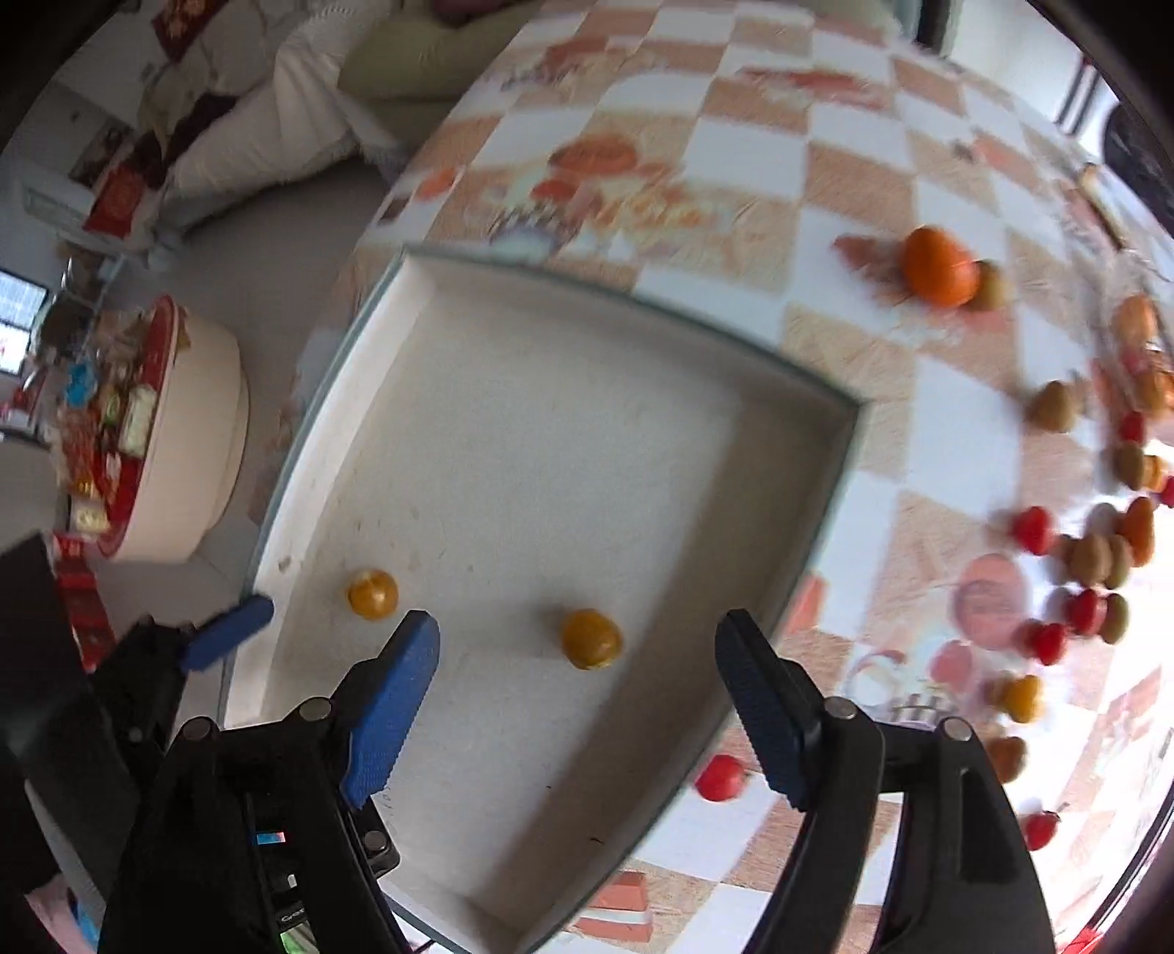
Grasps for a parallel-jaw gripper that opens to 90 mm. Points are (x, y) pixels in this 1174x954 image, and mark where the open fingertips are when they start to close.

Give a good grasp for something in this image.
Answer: [[555, 591], [630, 680]]

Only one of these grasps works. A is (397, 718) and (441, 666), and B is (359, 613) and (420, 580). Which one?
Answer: B

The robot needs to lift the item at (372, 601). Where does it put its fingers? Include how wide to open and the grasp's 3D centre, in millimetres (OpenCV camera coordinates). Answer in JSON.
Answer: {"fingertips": [[382, 547], [392, 641]], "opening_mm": 43, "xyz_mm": [-86, 42, 190]}

